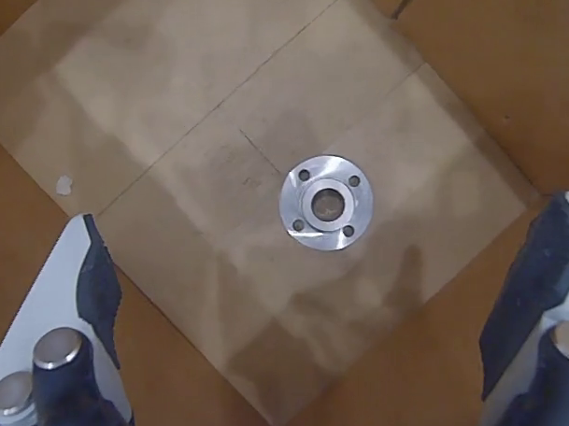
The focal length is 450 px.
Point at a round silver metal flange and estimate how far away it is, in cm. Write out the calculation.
Position in the image: (328, 191)
Edge pixels: (279, 202), (373, 202)
Apparent span = 373 - 279 = 94 px
Actual span ~ 5.5 cm
Distance from the camera = focal length * actual span / apparent span = 450 * 5.5 / 94 = 26.3 cm
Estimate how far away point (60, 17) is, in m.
0.26
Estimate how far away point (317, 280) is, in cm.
27.6
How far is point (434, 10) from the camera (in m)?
0.22
